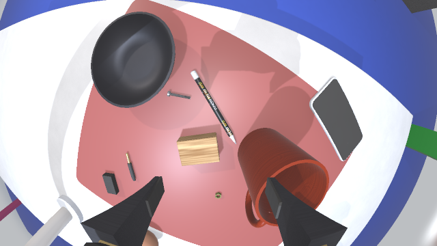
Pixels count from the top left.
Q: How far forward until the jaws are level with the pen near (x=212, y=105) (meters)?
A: approximately 0.120 meters
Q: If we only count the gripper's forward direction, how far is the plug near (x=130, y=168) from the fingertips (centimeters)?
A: approximately 11.4 centimeters
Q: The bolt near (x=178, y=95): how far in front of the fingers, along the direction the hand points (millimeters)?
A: approximately 122 millimeters
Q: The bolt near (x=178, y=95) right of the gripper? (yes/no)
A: no
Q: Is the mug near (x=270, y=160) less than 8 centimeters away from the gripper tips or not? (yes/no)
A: yes
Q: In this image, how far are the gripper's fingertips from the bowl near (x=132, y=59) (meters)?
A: approximately 0.205 meters
